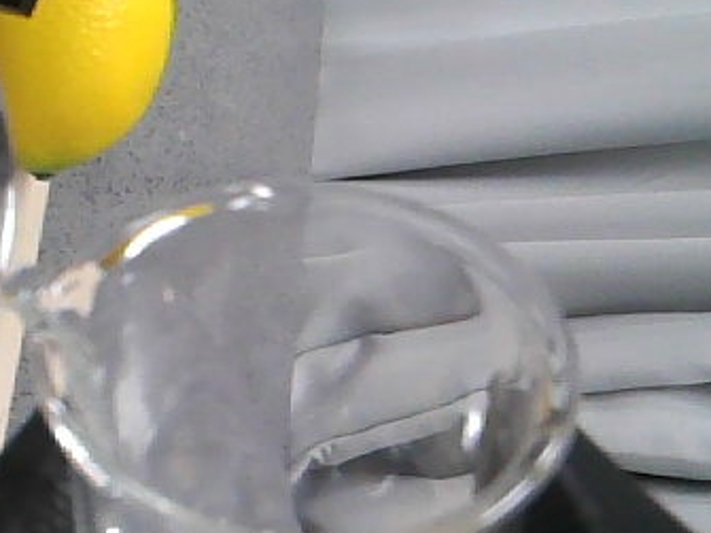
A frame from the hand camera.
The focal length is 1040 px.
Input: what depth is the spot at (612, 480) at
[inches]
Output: 3.7 inches
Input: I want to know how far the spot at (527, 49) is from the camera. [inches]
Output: 27.0 inches
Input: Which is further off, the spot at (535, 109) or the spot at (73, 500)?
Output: The spot at (535, 109)
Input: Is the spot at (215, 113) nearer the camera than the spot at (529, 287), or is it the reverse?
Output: The spot at (529, 287)
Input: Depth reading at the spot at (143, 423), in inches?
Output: 4.5 inches
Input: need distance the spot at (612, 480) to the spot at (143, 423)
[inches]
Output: 2.0 inches
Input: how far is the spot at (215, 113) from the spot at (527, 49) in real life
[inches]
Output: 9.4 inches
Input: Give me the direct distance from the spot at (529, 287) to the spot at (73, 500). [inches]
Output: 1.9 inches
